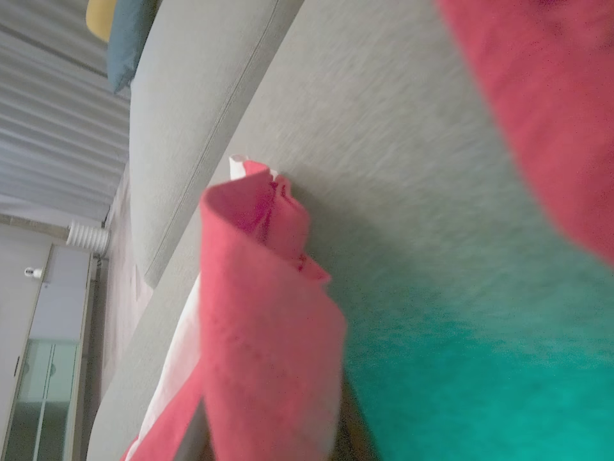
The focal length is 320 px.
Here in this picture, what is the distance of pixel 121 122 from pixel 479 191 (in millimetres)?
3897

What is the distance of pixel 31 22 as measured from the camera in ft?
8.238

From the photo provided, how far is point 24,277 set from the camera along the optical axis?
8.184ft

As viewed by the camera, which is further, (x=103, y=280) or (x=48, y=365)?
(x=103, y=280)

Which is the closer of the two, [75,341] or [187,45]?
[187,45]

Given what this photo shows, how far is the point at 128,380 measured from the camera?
31.4cm

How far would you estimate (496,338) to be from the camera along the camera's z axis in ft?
0.260

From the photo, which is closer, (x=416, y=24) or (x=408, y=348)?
(x=408, y=348)

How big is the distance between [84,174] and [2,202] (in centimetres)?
83.3

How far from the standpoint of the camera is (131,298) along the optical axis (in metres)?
1.851

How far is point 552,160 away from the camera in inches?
3.03

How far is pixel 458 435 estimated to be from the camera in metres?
0.079

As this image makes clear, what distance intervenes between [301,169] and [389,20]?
2.84 inches

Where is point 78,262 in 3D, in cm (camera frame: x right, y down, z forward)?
(-204.9, 27.8, 262.2)

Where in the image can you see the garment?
[263, 307]

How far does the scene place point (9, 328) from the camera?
2106mm

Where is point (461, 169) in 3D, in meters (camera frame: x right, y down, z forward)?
(0.045, -0.018, 0.098)
